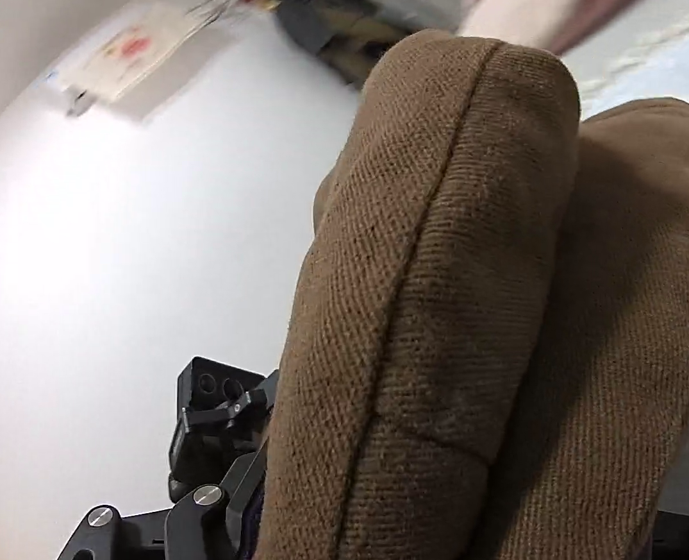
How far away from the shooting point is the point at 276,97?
6.689 ft

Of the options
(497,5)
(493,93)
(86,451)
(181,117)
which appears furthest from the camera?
(181,117)

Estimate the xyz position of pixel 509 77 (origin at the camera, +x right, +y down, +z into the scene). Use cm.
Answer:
(2.9, -3.8, 6.2)

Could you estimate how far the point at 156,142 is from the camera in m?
1.768

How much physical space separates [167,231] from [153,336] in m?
0.461

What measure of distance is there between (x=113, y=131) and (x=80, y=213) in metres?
0.481

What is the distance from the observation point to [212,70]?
6.532 ft

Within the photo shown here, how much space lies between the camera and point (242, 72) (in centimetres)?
204.0

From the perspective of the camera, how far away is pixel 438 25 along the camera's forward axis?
1935 millimetres

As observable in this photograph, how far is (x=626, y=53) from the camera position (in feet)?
1.090

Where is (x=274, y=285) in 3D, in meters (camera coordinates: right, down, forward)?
(-0.304, 0.023, 1.706)

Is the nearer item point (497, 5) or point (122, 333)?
point (497, 5)

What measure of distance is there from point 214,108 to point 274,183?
59.3 centimetres

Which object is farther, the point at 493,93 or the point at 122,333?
the point at 122,333

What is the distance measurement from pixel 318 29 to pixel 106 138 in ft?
4.180

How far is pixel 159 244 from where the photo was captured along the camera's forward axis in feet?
5.323

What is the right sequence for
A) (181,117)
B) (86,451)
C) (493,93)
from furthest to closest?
(181,117), (86,451), (493,93)

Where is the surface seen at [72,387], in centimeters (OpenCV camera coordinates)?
(-116.0, 40.7, 133.0)

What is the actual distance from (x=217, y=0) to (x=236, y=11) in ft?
0.587

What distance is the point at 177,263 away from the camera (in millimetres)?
1619

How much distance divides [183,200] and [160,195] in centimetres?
12.2

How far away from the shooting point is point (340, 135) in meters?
2.066

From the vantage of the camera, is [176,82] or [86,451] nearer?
[86,451]
